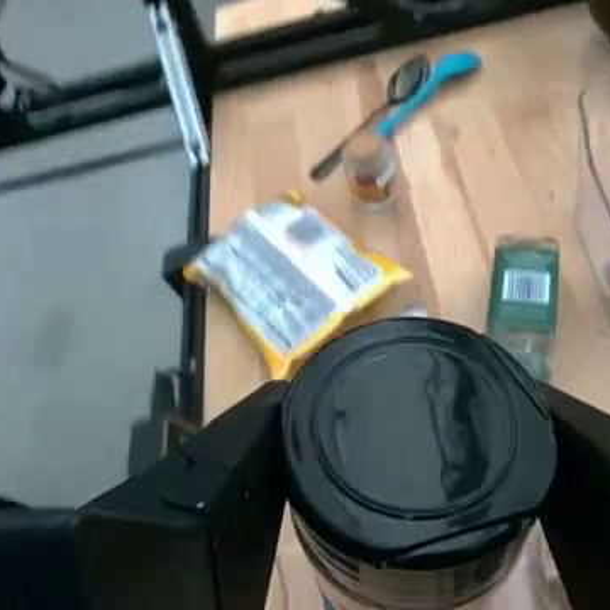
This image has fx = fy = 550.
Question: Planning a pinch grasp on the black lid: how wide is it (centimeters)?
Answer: 4.1 cm

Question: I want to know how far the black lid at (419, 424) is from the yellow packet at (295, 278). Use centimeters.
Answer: 32.3 cm

